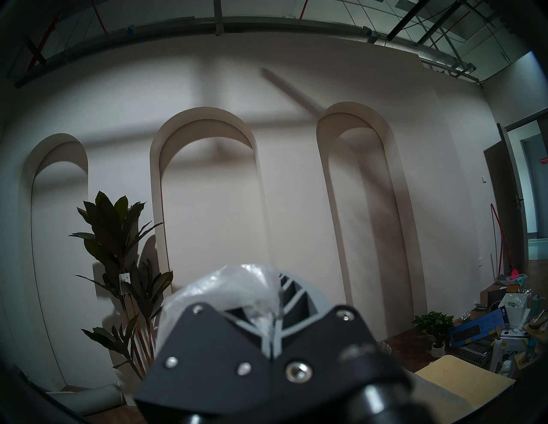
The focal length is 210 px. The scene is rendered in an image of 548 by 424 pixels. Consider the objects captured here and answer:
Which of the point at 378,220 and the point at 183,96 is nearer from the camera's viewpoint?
the point at 183,96

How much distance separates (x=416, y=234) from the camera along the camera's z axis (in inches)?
66.92

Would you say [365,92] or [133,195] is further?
[365,92]

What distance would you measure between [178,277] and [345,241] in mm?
1401

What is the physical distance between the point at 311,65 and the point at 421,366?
262.3cm

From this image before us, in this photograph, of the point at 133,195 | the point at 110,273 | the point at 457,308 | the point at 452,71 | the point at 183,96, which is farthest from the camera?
the point at 452,71

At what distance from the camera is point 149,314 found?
123.3 cm

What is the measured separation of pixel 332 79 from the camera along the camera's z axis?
5.797 feet

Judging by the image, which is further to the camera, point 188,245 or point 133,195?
point 188,245

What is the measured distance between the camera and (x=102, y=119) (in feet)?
4.608

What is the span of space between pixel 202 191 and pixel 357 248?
55.18 inches

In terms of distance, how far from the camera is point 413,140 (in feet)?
5.963

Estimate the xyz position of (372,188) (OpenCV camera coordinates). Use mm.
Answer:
(944, -215, 1891)

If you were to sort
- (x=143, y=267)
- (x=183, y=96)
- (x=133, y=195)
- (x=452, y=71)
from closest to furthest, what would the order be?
(x=143, y=267) < (x=133, y=195) < (x=183, y=96) < (x=452, y=71)

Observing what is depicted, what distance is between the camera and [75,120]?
4.474ft

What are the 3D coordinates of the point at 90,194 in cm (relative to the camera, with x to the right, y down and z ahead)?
(-129.2, -12.8, 132.5)

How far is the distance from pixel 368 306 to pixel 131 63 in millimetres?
2954

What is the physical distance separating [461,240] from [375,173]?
3.595 feet

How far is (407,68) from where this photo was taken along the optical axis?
196.4 centimetres

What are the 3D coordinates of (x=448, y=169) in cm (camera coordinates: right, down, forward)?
(178.0, -42.4, 184.6)

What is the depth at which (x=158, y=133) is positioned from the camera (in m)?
1.494

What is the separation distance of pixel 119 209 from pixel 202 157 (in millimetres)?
787

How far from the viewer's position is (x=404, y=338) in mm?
1661
